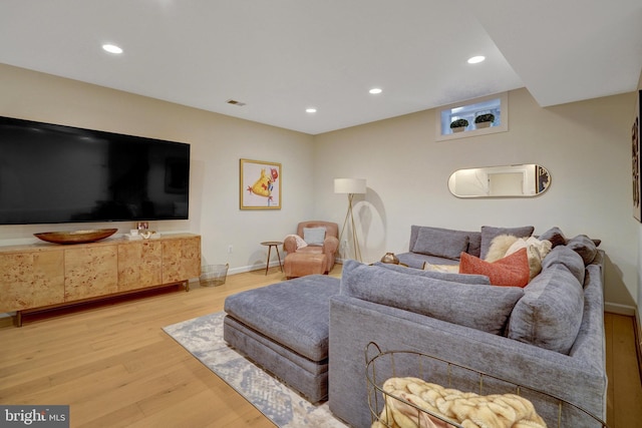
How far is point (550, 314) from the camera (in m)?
1.018
